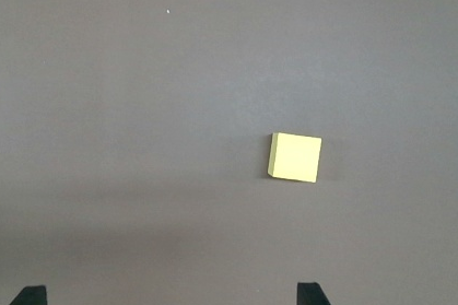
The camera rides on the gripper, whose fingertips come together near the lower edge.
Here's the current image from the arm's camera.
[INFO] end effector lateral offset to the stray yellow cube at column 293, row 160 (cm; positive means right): +14.4
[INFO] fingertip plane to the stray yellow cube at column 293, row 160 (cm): 42.2
